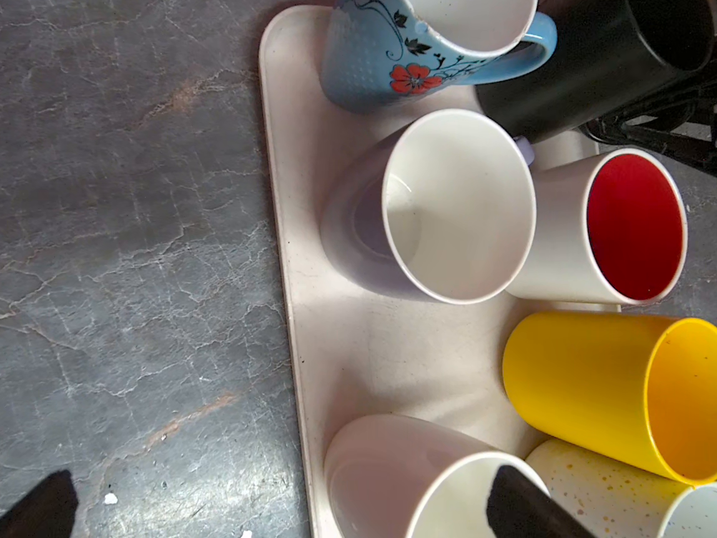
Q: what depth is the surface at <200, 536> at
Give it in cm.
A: 23.0 cm
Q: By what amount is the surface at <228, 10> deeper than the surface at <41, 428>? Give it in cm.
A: 5.2 cm
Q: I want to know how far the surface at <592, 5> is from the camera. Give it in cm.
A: 25.0 cm
